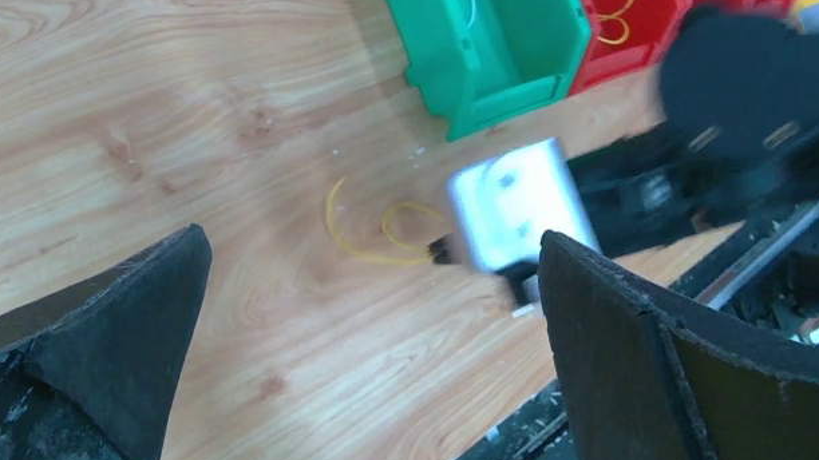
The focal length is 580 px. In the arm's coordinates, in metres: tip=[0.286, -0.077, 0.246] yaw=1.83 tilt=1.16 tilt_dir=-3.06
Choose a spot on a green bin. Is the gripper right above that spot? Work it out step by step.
Green bin: at (493, 68)
Going straight down, the gripper lands at: (222, 279)
Error right in the image ≈ 0.209 m
Error up in the image ≈ 0.180 m
Image right, in the arm's axes = (cos(yaw), sin(yaw)) = (cos(1.83), sin(1.83)) = (-0.256, 0.967)
Image up, in the arm's axes = (-sin(yaw), cos(yaw)) = (-0.967, -0.256)
Move = error right × image right + error up × image up = 0.209 × (-0.256, 0.967) + 0.180 × (-0.967, -0.256) = (-0.228, 0.156) m
New position = tip + move = (0.286, -0.077) + (-0.228, 0.156) = (0.058, 0.079) m
Distance to move = √((-0.228)² + 0.156²) = 0.276 m
Lined up (within 0.02 m)? 0.276 ≥ 0.02, so no
